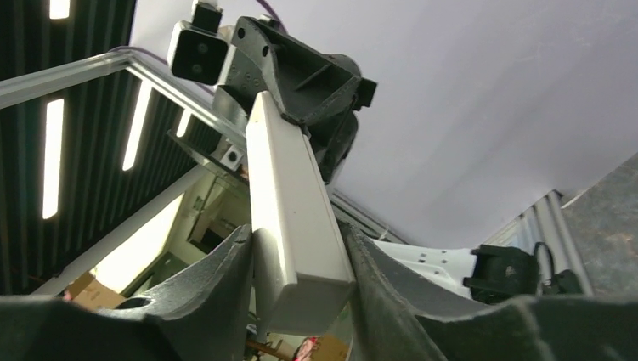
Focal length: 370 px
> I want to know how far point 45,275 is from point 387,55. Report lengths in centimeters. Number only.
387.0
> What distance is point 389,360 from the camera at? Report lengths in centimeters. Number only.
8.3
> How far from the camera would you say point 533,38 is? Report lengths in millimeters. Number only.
598
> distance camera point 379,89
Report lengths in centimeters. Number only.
71.5
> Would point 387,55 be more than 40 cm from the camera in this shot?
yes
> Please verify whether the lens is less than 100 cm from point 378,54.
yes
